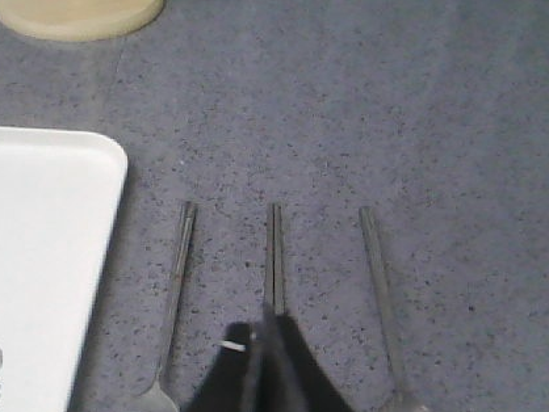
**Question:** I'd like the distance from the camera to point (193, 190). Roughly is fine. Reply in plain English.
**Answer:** Point (193, 190) has a depth from the camera of 16 inches.

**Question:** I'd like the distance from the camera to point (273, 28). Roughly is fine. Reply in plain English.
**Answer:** Point (273, 28) has a depth from the camera of 23 inches.

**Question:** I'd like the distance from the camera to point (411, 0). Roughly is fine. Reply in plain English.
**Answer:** Point (411, 0) has a depth from the camera of 25 inches.

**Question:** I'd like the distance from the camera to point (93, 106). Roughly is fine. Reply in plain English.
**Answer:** Point (93, 106) has a depth from the camera of 19 inches.

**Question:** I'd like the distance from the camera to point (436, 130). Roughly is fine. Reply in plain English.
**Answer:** Point (436, 130) has a depth from the camera of 19 inches.

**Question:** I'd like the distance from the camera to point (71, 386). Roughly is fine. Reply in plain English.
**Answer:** Point (71, 386) has a depth from the camera of 12 inches.

